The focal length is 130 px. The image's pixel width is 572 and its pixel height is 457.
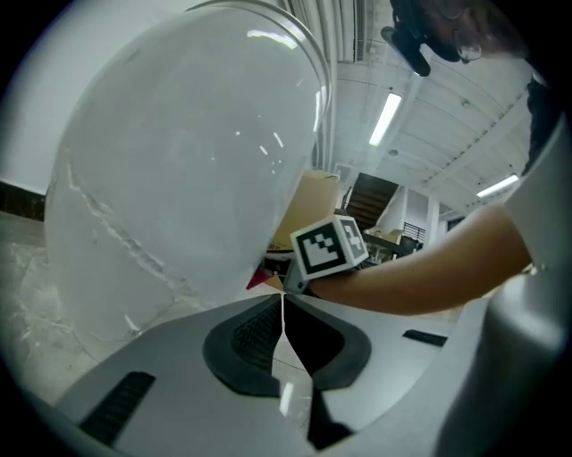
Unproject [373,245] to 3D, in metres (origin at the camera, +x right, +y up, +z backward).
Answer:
(1.915, -0.353, -2.545)

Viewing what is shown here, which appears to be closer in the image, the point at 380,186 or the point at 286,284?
the point at 286,284

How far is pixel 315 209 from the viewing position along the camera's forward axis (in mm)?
649

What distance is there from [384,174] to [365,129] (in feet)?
4.67

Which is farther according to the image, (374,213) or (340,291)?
(374,213)

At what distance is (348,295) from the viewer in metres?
0.15

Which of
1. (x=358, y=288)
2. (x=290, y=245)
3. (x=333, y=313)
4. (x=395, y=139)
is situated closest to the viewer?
(x=333, y=313)

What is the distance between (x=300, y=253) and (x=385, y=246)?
295.0 cm

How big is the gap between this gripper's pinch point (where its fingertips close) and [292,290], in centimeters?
8.6

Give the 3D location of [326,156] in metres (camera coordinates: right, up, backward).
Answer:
(1.074, 1.780, -2.985)

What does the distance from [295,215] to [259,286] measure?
38.1cm

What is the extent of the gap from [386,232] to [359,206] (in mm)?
1223

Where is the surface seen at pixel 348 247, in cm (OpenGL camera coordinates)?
(7.8, -2.2, -15.1)

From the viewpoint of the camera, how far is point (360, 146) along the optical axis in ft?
8.27

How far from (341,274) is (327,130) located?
2938 mm

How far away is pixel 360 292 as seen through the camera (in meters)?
0.14

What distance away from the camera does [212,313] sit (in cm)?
7.2

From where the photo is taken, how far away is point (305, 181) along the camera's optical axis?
26.10 inches

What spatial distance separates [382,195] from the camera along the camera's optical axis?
3.43 meters

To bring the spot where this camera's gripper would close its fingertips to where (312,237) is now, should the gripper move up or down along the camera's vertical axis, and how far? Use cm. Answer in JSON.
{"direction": "up", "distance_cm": 4.2}

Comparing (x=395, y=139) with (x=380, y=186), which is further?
(x=380, y=186)

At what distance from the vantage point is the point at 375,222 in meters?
4.24

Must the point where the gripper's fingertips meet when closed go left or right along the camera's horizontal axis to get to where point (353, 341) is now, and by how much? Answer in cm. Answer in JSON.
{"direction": "right", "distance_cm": 2.3}

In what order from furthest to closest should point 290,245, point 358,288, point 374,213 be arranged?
1. point 374,213
2. point 290,245
3. point 358,288

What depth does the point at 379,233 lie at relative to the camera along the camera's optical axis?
266.0cm

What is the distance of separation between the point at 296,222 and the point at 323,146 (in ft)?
9.36

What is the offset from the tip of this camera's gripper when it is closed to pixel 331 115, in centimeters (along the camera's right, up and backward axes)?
(81.9, 199.9, -172.2)
